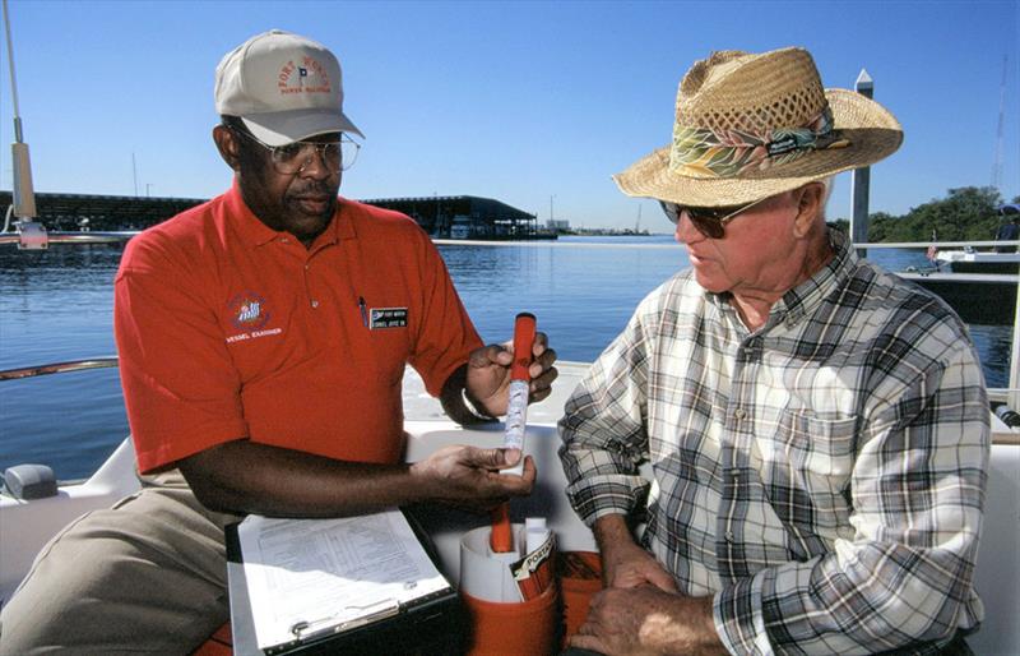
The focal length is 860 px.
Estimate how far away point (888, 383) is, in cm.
96.6
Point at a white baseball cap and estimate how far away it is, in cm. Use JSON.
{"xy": [282, 88], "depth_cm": 127.6}
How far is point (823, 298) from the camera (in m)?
1.057
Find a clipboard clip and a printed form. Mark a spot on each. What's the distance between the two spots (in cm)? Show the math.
Clipboard clip: pixel (344, 626), depth: about 88.2 cm
Printed form: pixel (332, 573), depth: about 97.8 cm
Difference in the image plane: about 4.2 cm
Depth difference = 97.8 - 88.2 = 9.6 cm
Total distance = sqrt(difference in the image plane^2 + depth difference^2) = sqrt(4.2^2 + 9.6^2) = 10.5 cm
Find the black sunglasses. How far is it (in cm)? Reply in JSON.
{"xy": [706, 216], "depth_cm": 105.7}
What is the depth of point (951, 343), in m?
0.950
